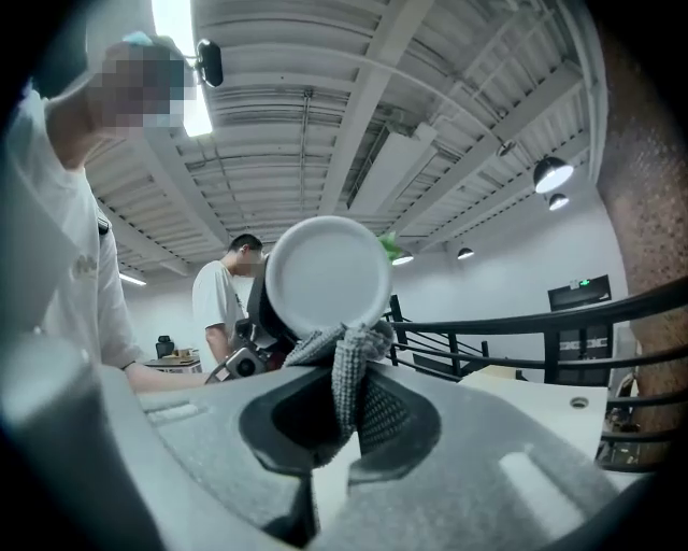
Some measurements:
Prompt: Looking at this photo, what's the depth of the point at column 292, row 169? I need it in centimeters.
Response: 183.0 centimeters

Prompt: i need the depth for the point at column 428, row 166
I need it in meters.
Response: 2.053 meters

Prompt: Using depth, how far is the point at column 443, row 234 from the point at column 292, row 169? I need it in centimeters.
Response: 441.9 centimeters

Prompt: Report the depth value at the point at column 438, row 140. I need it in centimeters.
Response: 157.6 centimeters

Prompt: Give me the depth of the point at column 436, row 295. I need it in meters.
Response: 5.052 meters

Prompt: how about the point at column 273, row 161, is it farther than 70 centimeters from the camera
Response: Yes

